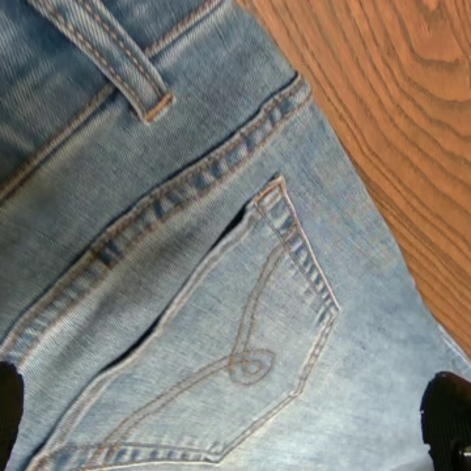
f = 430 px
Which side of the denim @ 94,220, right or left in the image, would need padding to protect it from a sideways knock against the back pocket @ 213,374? right
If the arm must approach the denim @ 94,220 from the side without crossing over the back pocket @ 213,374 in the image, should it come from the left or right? left
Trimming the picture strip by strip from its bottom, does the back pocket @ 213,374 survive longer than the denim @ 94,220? no
